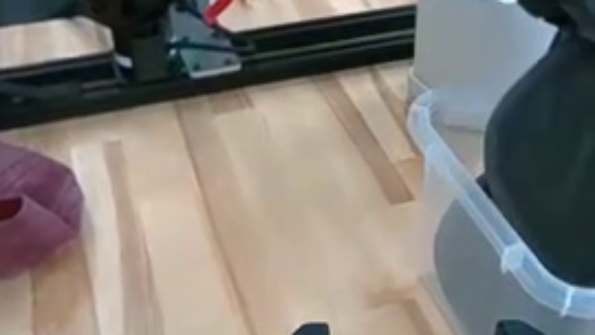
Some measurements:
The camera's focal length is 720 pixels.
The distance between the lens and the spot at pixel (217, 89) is 71.9 cm.
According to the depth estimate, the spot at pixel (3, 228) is 49.9 cm from the camera.
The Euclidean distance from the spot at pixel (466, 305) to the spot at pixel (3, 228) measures 31.5 cm.
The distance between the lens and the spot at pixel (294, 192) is 60.7 cm.
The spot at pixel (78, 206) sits 57.5 cm from the camera.
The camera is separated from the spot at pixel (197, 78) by 70.7 cm.
